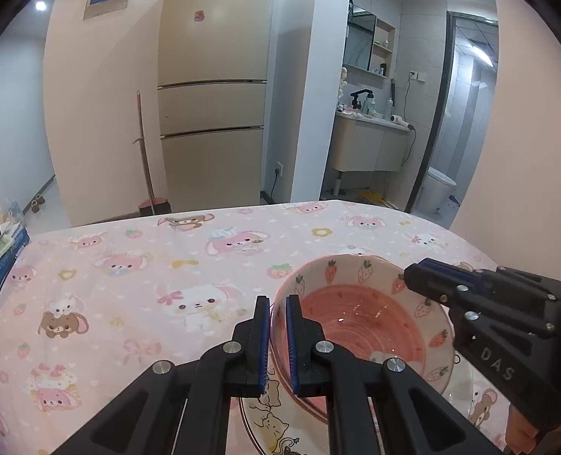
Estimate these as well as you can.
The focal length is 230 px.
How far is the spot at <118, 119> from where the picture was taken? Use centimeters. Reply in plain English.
109 cm.
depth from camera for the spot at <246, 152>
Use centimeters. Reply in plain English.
Roughly 115 cm from the viewpoint.
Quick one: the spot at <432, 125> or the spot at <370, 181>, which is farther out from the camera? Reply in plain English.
The more distant is the spot at <370, 181>.
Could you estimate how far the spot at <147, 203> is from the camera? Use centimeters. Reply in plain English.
The camera is 132 cm from the spot at <147, 203>.
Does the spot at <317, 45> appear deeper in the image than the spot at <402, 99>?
No
